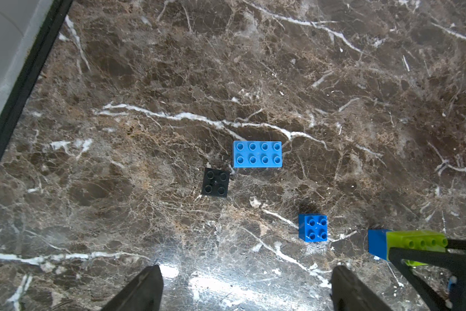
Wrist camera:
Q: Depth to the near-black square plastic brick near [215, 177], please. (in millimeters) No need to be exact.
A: 237 mm
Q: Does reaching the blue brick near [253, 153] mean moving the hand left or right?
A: right
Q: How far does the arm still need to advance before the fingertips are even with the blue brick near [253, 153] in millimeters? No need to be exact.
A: 165 mm
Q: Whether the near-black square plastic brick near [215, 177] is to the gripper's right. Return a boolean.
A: false
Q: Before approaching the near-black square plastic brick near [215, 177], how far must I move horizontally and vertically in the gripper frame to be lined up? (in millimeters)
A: left: 35 mm, down: 30 mm
